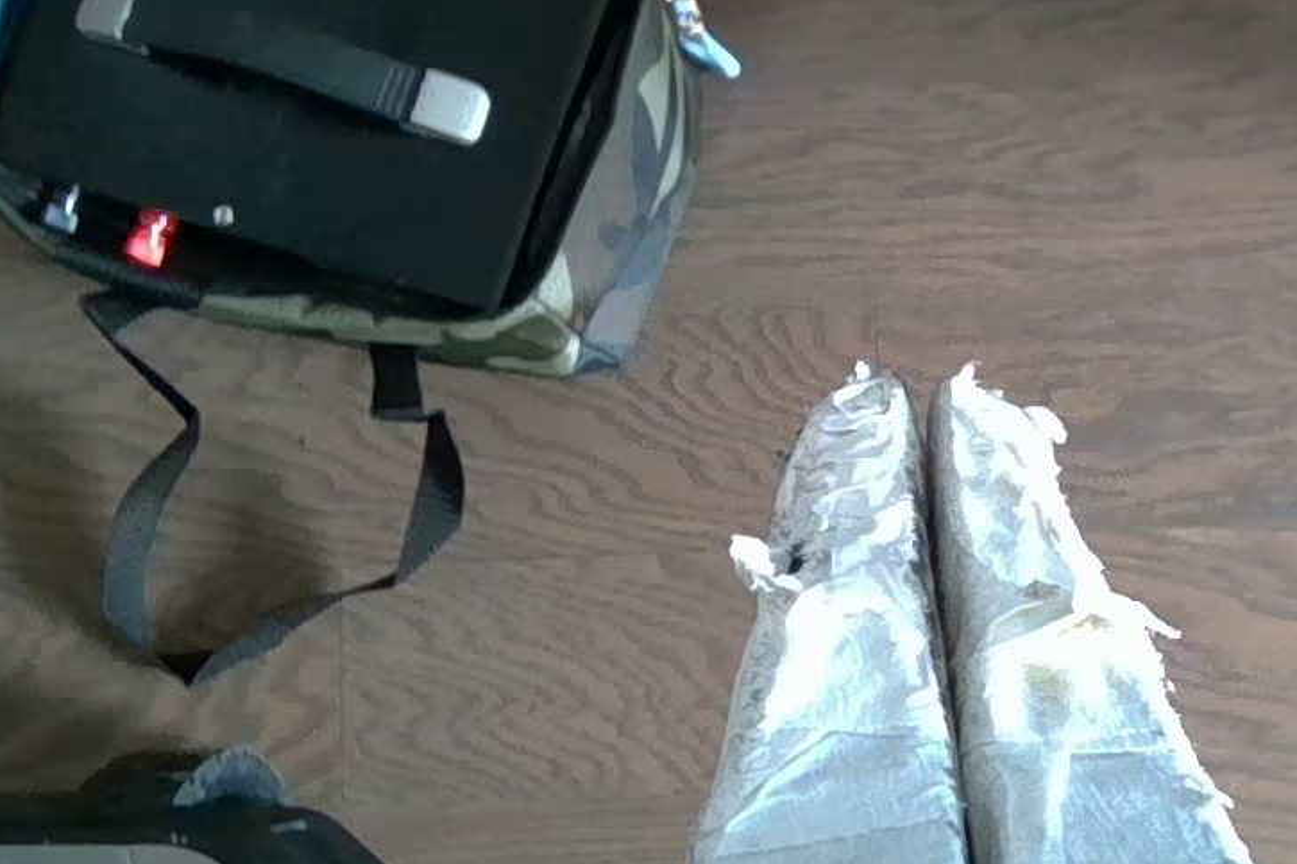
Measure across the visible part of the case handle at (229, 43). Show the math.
Physical span: about 19.6 cm
Edges: (81, 1), (487, 117)
Apparent span = sqrt((487 - 81)^2 + (117 - 1)^2) = 422 px
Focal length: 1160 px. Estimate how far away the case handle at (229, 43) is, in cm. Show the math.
Depth = focal length * physical span / apparent span = 1160 * 19.6 / 422 = 53.9 cm
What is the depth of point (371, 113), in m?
0.504
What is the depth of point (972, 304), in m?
0.641
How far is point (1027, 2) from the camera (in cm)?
66.2
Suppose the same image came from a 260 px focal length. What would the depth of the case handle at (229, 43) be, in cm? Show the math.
Depth = focal length * physical span / apparent span = 260 * 19.6 / 422 = 12.1 cm
